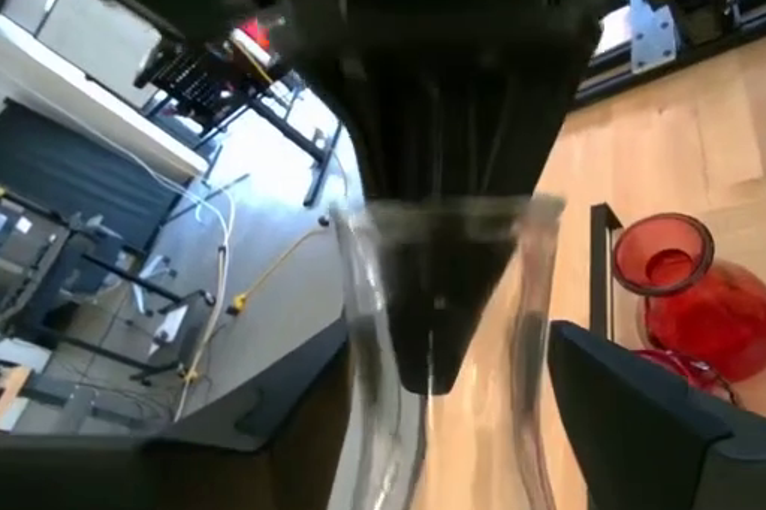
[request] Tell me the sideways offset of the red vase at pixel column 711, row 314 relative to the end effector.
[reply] Right 13.4 centimeters
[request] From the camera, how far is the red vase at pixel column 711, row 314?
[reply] 22.6 centimeters
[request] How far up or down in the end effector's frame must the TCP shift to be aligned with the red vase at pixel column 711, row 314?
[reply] Down 4.8 centimeters
